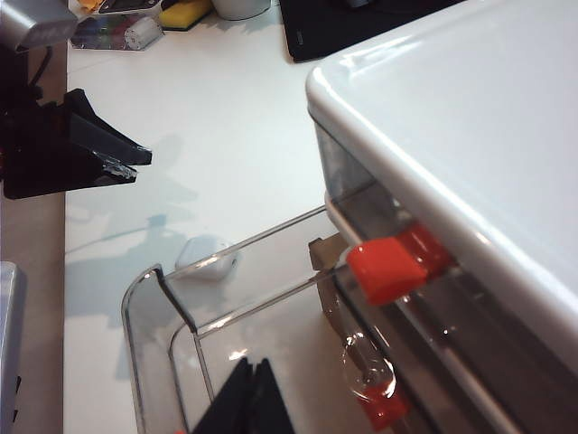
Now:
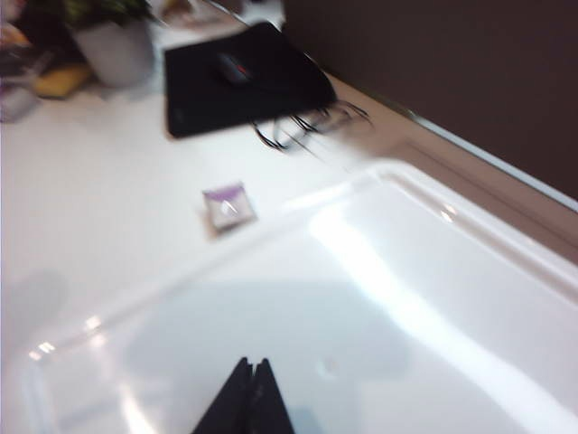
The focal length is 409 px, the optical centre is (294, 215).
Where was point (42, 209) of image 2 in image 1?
[176, 119]
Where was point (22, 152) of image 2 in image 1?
[152, 74]
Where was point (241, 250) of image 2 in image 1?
hidden
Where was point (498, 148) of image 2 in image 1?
out of view
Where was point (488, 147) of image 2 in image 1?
out of view
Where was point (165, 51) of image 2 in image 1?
out of view
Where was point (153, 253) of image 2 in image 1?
[282, 156]
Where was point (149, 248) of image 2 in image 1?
[277, 152]
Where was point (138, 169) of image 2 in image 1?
[261, 87]
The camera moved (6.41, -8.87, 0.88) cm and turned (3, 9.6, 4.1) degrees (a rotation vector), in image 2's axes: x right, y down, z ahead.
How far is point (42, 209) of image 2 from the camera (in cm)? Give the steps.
Same point in image 1: (176, 119)
Lens distortion: small
With the camera's turn undone = (176, 119) rotated by (-3, -9.6, -4.1) degrees = (93, 147)
Shift in y = 147 - 209 = -62 px
Pixels from centre = 147 - 215 = -68 px
Depth = (focal length · move down - pixels from centre · move ahead) / shift = (409 · (-8.87) - (-68) · 0.88) / (-62) = (-3627.83 - (-59.84)) / (-62) = -3567.99 / (-62) = 57.5 cm
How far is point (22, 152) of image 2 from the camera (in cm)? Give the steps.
Same point in image 1: (152, 74)
Lens distortion: small
With the camera's turn undone = (152, 74) rotated by (-3, -9.6, -4.1) degrees = (63, 101)
Shift in y = 101 - 152 = -51 px
Pixels from centre = 101 - 215 = -114 px
Depth = (focal length · move down - pixels from centre · move ahead) / shift = (409 · (-8.87) - (-114) · 0.88) / (-51) = (-3627.83 - (-100.32)) / (-51) = -3527.51 / (-51) = 69.2 cm
